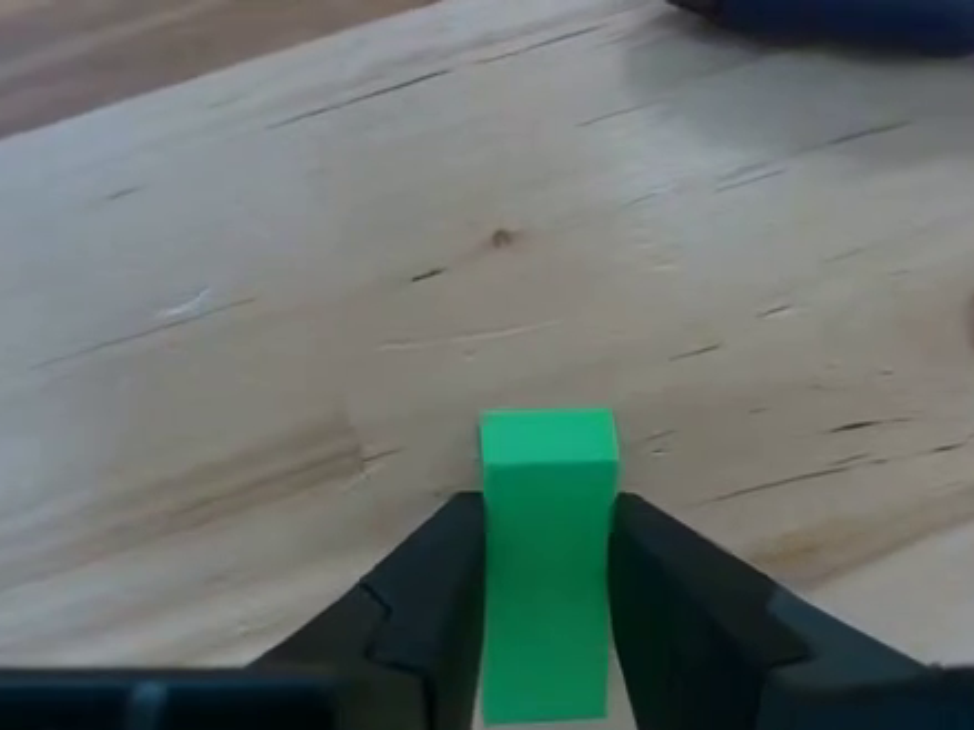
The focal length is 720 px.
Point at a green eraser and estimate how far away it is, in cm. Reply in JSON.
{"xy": [544, 447], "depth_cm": 9.2}
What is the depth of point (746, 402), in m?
0.095
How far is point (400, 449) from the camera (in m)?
0.094
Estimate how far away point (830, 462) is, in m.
0.098
